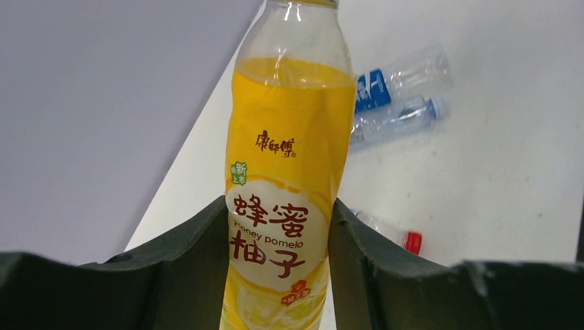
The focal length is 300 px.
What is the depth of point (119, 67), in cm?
54.9
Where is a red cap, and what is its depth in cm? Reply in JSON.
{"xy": [414, 237], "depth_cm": 39.7}
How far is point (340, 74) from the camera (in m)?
0.109
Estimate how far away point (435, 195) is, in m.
0.429
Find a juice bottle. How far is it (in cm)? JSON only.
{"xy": [295, 84], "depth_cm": 10.3}
